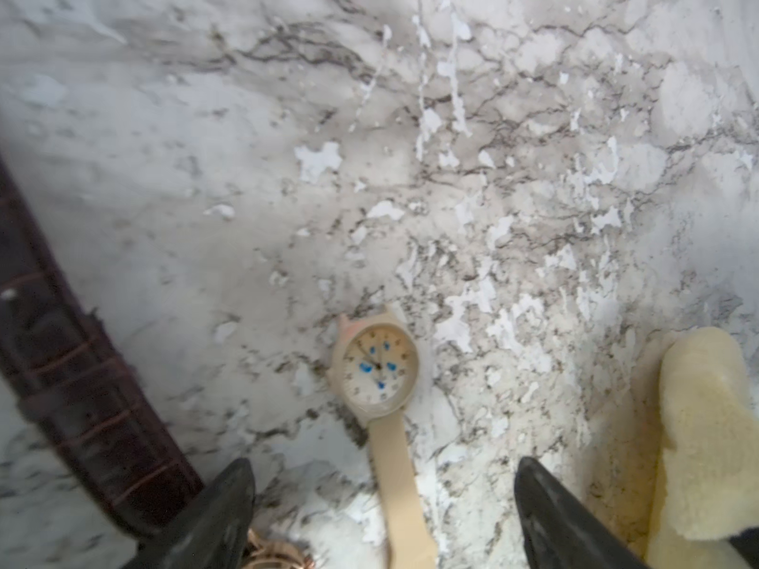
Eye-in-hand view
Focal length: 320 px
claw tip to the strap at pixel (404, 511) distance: 42mm
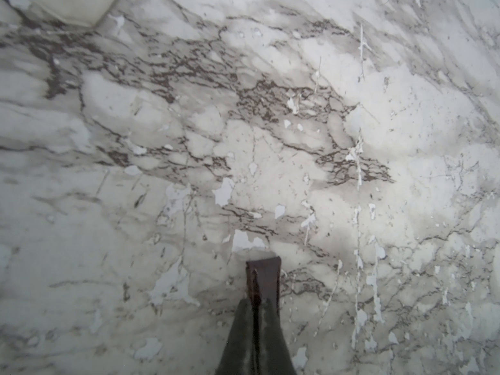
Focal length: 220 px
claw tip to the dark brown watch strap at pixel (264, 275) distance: 14mm
